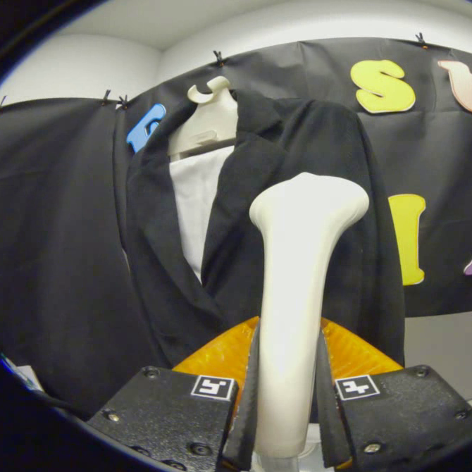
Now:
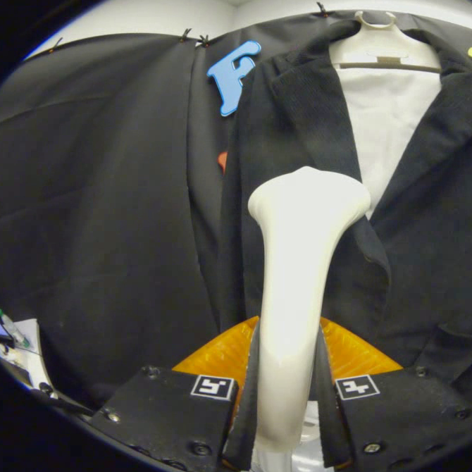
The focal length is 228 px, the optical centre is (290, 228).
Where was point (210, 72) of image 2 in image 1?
[128, 138]
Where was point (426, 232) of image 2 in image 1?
[236, 285]
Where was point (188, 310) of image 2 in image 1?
[148, 357]
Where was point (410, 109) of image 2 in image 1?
[211, 193]
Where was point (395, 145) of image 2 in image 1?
[204, 225]
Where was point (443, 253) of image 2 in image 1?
[253, 299]
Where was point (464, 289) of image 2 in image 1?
hidden
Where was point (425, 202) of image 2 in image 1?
[227, 264]
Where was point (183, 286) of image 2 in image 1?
[138, 336]
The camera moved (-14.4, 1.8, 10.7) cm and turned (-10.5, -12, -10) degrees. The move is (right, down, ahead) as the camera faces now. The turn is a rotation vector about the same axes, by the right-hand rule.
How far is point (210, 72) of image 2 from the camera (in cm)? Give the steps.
Match in image 1: (128, 138)
Lens distortion: too large to triangulate
Depth by eye ~ 68.7 cm
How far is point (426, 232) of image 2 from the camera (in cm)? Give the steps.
Match in image 1: (236, 285)
Lens distortion: too large to triangulate
Depth by eye ~ 18.3 cm
